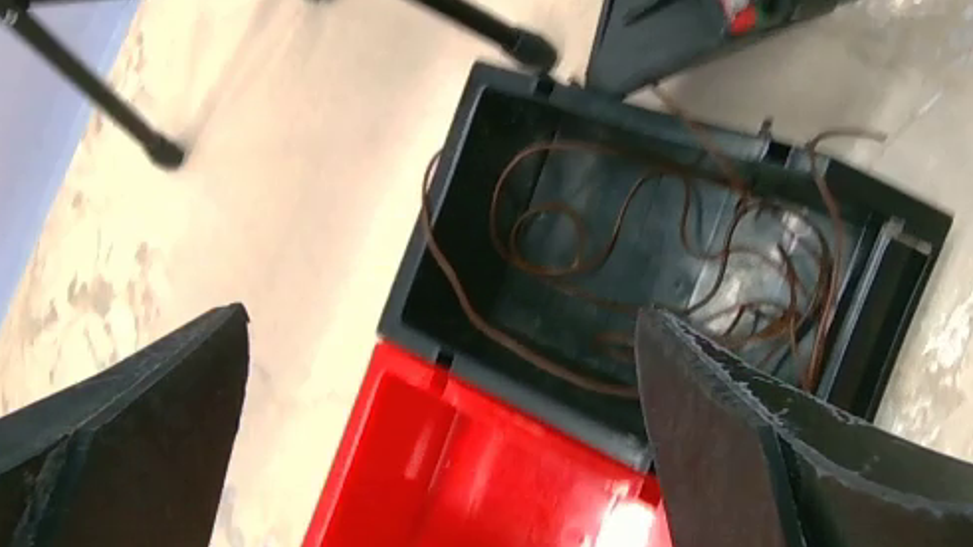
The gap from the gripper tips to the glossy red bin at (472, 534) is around twenty-six centimetres.
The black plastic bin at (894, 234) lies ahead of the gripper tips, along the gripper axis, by nine centimetres.
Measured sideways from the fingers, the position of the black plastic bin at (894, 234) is fifteen centimetres right.
